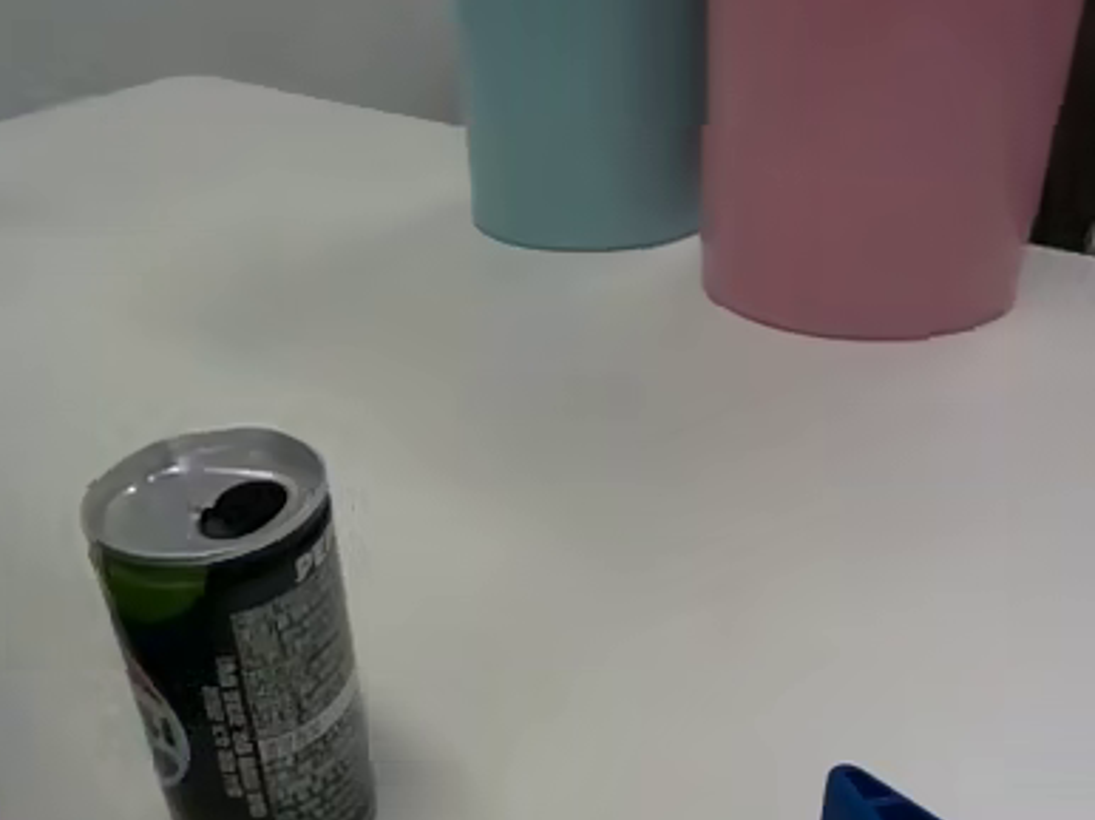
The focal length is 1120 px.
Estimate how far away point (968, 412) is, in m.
0.44
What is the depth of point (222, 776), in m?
0.25
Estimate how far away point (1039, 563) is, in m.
0.35
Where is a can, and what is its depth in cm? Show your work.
Pixel: (242, 665)
Opposite edges: (130, 682), (354, 646)
Size in pixels = sqrt((354 - 130)^2 + (682 - 646)^2) = 227 px
Physical size: about 5.0 cm
Distance from the camera = focal length * physical size / size in pixels = 1120 * 5.0 / 227 = 24.7 cm
